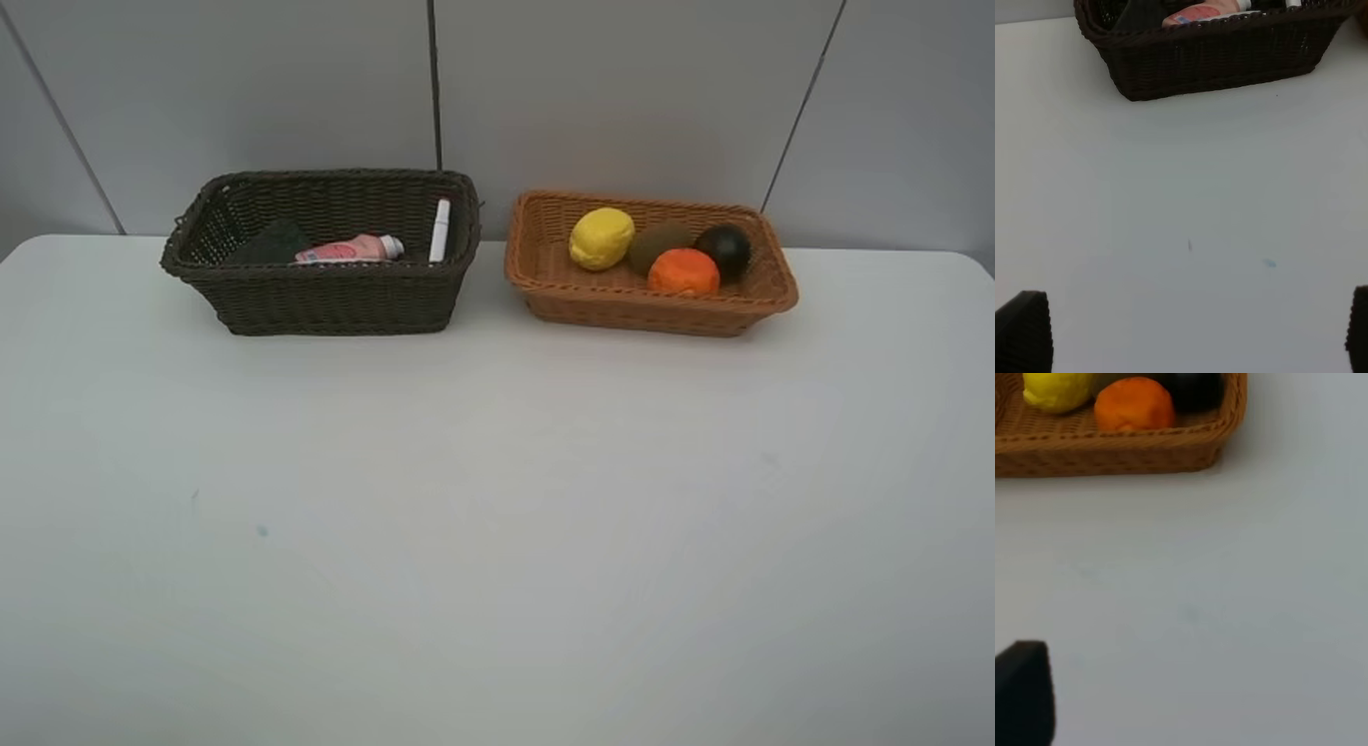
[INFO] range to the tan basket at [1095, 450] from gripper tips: 16.1 in.
